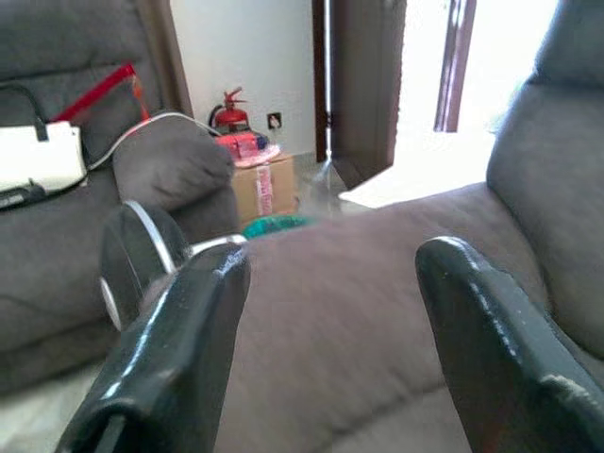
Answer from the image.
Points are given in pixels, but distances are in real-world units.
[request] How far do you reckon the point at [433, 267] is from the point at [538, 292]? Don't use digits.
[reply] five hundred fifty-eight millimetres
[request] How far do you reckon the point at [503, 186] is from the point at [43, 175]? Don't use digits.
[reply] one thousand eighty-eight millimetres
[request] How far do you reckon the point at [343, 384] is from the point at [503, 312]? Don't use digits.
[reply] three hundred ninety-five millimetres
[request] So how much further back is the point at [433, 267] than the point at [503, 312], then? Don't use digits.
[reply] thirty millimetres
[request] please estimate depth for the point at [343, 384]
Don't use digits.
[reply] four hundred twenty-four millimetres
[request] Does the point at [538, 292] or the point at [43, 175] sit farther from the camera?
[reply] the point at [43, 175]
[request] Tell me the distance from the viewpoint to the point at [503, 186]. Don't use digits.
[reply] six hundred thirty millimetres
